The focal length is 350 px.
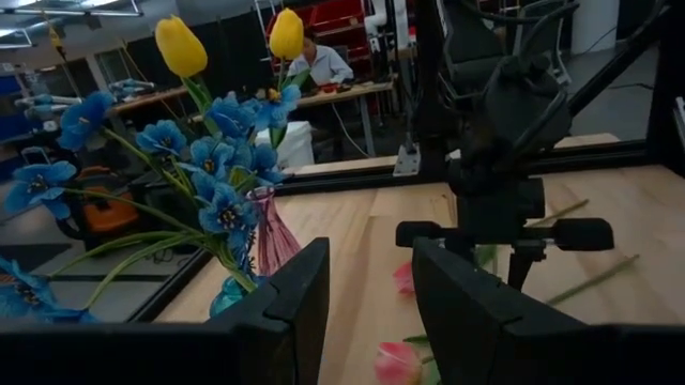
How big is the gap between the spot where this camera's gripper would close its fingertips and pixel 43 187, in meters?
0.19

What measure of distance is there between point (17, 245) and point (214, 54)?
259.7 cm

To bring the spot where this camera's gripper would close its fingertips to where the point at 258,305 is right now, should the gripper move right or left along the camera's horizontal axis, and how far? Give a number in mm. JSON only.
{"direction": "left", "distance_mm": 26}

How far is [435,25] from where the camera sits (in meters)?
0.51

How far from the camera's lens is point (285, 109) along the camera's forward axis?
22.3 cm

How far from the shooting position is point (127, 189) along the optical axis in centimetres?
245.7

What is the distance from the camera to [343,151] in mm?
3312

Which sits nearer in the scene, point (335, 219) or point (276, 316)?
point (276, 316)

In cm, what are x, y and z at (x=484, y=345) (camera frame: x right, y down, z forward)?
(2.6, 2.8, 6.5)

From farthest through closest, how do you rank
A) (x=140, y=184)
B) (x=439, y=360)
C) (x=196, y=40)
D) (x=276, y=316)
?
(x=140, y=184), (x=196, y=40), (x=439, y=360), (x=276, y=316)

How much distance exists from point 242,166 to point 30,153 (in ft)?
13.42

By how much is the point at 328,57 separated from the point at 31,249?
3.04 metres

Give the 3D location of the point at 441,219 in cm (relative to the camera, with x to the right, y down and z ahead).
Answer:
(15.4, 3.9, 55.2)

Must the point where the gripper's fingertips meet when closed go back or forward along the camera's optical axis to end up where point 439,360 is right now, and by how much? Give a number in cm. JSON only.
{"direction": "back", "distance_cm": 2.4}

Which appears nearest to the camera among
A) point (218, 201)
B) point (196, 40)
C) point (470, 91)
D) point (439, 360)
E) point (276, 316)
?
point (276, 316)

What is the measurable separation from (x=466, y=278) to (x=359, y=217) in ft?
1.77

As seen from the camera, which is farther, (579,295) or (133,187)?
(133,187)

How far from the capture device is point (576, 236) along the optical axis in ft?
0.95

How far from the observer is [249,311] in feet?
0.20

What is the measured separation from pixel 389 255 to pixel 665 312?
0.965 feet

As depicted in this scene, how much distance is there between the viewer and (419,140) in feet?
2.13

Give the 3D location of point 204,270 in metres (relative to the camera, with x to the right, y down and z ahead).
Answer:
(-0.224, 0.119, 0.554)

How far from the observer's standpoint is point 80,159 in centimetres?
310.6

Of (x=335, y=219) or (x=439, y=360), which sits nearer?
(x=439, y=360)

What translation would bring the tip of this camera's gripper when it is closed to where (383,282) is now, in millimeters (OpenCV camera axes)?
(39, 92, 330)

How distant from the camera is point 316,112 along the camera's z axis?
123.81 inches

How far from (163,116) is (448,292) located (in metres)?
3.97
